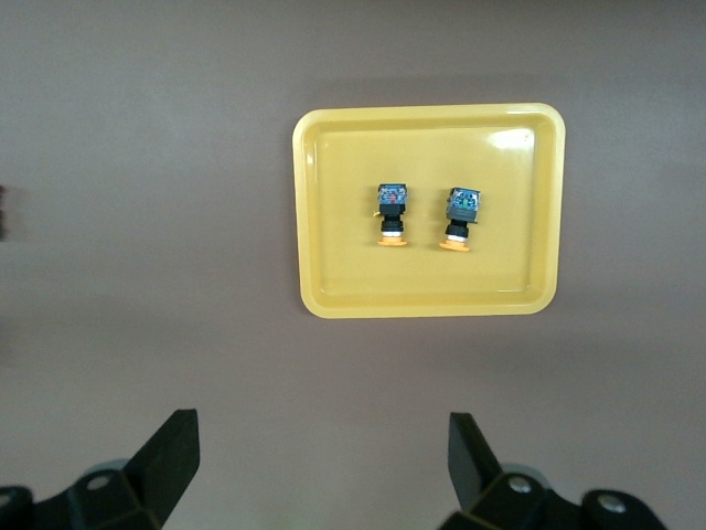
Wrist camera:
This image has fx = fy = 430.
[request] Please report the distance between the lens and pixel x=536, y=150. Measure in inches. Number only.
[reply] 21
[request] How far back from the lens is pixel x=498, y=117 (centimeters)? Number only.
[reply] 52
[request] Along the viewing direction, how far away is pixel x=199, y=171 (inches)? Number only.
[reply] 22
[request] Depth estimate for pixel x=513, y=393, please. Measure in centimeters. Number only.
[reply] 60
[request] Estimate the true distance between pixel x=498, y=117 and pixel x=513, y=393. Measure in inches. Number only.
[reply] 15
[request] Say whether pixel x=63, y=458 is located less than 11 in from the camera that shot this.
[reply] no
